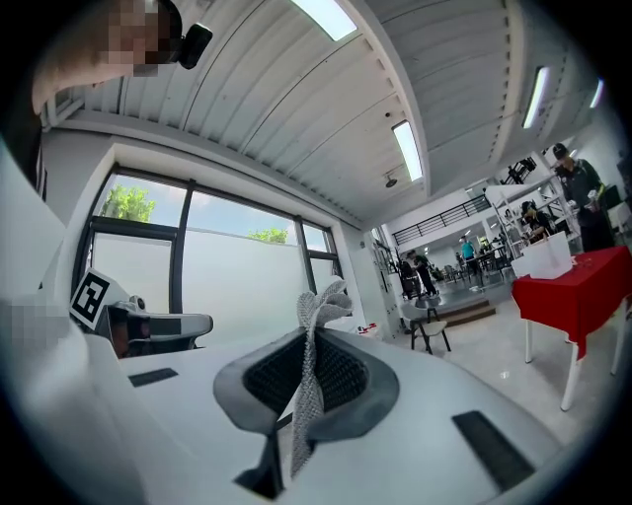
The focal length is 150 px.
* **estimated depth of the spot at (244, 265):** 1.62 meters
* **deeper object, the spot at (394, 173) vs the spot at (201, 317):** the spot at (394, 173)
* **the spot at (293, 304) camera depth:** 1.95 meters
